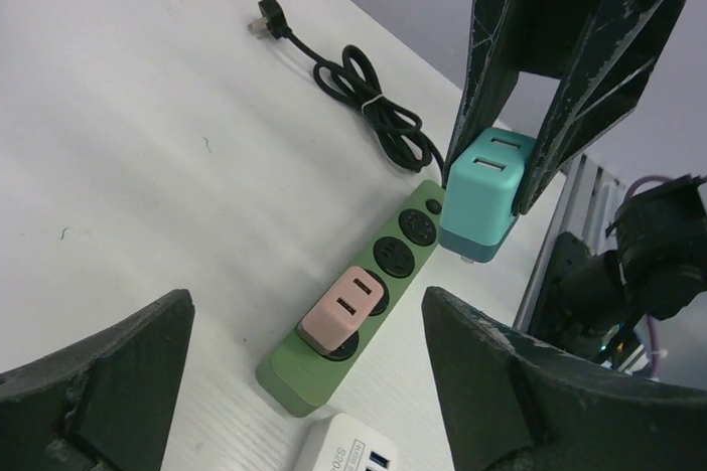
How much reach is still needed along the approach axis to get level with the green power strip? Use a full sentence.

Ignoring sideways offset, the green power strip is ahead of the fingertips along the tool axis by 2.5 cm.

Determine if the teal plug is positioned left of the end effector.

No.

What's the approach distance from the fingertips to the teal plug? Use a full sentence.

Along where the gripper points, the separation between its tips and the teal plug is 4.7 cm.

